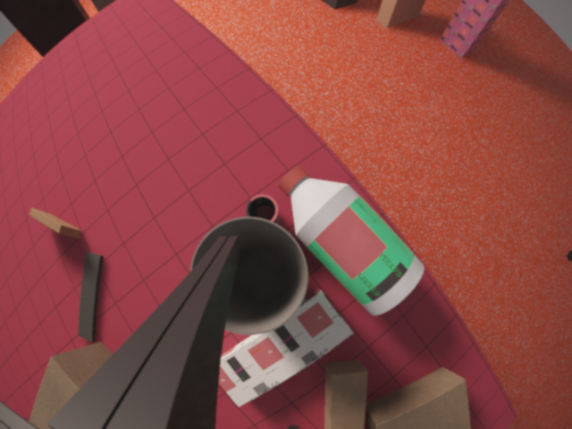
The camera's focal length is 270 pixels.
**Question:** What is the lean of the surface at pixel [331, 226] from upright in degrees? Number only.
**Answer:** 68

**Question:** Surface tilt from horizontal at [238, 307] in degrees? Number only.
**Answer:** 83

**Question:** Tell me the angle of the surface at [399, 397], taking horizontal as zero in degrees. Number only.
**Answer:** 90

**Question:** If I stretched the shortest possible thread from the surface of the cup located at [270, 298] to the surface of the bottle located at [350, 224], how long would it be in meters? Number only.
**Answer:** 0.018

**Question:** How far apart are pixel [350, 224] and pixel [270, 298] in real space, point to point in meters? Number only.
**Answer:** 0.114

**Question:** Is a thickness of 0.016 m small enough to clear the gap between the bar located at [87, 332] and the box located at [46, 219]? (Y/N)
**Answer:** Y

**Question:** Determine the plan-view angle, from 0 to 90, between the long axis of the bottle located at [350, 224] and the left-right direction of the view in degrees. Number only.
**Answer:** 47

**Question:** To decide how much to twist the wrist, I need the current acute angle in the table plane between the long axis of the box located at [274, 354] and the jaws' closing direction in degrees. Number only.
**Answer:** 35

